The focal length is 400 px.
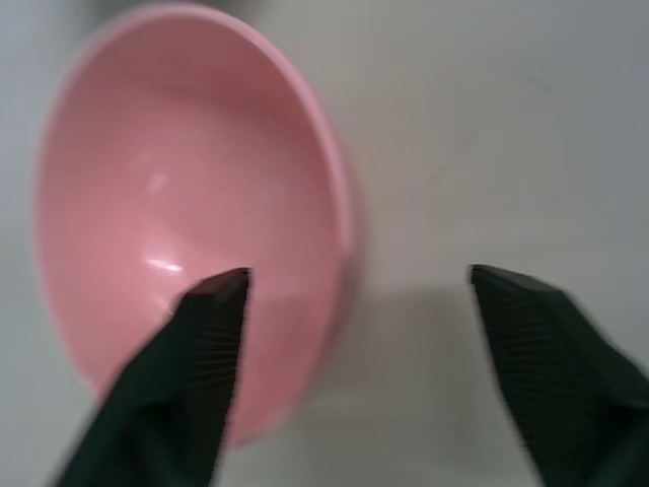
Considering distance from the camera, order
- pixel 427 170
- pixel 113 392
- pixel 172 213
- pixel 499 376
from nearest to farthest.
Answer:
pixel 113 392 → pixel 499 376 → pixel 427 170 → pixel 172 213

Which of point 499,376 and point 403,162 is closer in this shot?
point 499,376

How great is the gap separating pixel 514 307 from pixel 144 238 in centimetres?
15.9

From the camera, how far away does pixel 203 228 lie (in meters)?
0.178

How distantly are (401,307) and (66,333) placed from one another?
0.136 meters

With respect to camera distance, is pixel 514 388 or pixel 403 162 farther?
pixel 403 162

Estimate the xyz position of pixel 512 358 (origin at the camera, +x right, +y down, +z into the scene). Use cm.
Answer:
(3.9, 2.3, 8.3)

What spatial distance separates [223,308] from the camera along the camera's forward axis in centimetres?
7.8

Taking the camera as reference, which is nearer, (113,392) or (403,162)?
(113,392)

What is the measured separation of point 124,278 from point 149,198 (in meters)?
0.038

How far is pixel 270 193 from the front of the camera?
159 millimetres

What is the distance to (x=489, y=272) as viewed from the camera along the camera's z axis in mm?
94

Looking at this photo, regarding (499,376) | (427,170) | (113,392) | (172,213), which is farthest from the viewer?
(172,213)

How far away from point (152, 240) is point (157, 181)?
0.090ft

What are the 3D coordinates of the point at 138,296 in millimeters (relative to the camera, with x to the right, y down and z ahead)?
(-84, 23, 179)

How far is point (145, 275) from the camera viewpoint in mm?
182

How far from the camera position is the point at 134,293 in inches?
7.06

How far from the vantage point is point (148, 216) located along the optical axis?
182mm

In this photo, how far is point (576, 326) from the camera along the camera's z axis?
69 millimetres

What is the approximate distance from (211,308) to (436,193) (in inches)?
3.63

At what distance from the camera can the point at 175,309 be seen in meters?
0.075

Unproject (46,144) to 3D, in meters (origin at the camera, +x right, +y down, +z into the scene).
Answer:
(-0.111, -0.040, 0.158)
